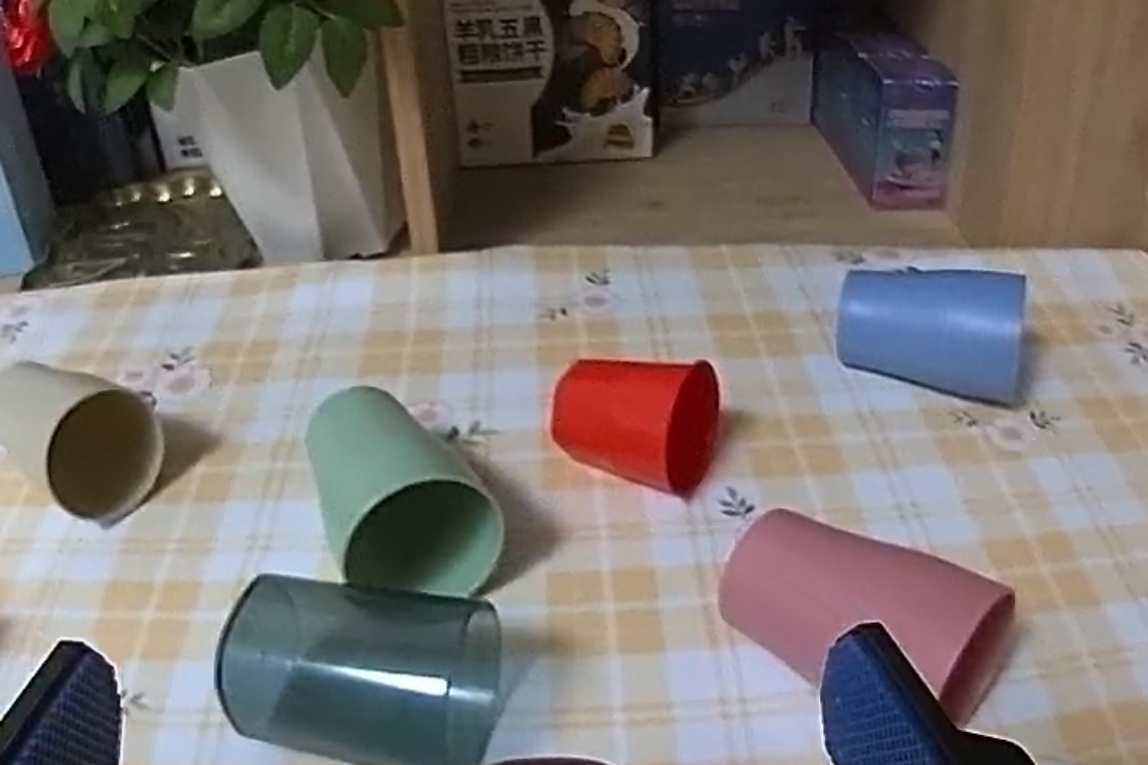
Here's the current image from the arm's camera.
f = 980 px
Would the blue cup near (935, 333) need a longer hook than the dark teal cup near (361, 678) to pull it in to the camera?
[A] yes
[B] no
-> [A] yes
If the blue cup near (935, 333) is towed to the left on screen, is it being pulled toward the dark teal cup near (361, 678)?
[A] no
[B] yes
-> [B] yes
Which is nearer the left edge of the frame, the red cup near (638, 425) or the dark teal cup near (361, 678)?
[A] the dark teal cup
[B] the red cup
-> [A] the dark teal cup
After the blue cup near (935, 333) and the red cup near (638, 425) trade places, the blue cup near (935, 333) ends up on which side of where it started in the image, left or right?
[A] right
[B] left
-> [B] left
If the rule is 'grab the blue cup near (935, 333) unless it is farther from the camera than the dark teal cup near (361, 678)', should the blue cup near (935, 333) be grabbed?
[A] no
[B] yes
-> [A] no
